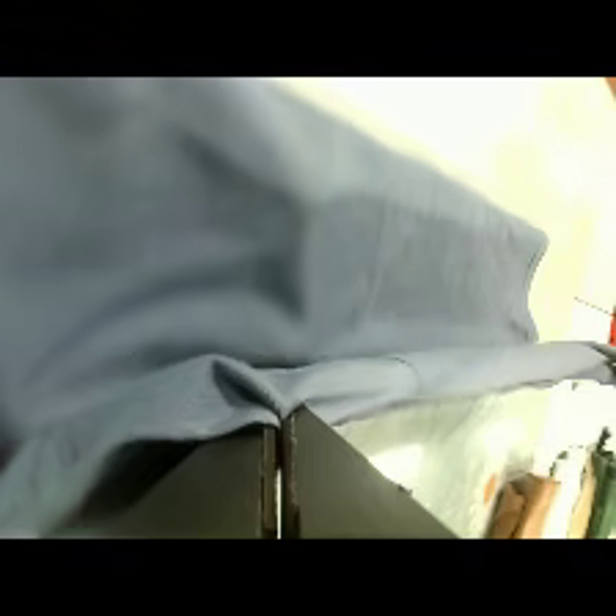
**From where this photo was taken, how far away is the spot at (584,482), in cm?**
Its depth is about 125.0 cm.

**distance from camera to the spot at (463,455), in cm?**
Roughly 66.8 cm from the viewpoint.

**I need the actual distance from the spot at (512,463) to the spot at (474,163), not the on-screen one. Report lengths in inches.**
I'd say 17.6 in.

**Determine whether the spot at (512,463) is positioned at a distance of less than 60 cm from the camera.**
No

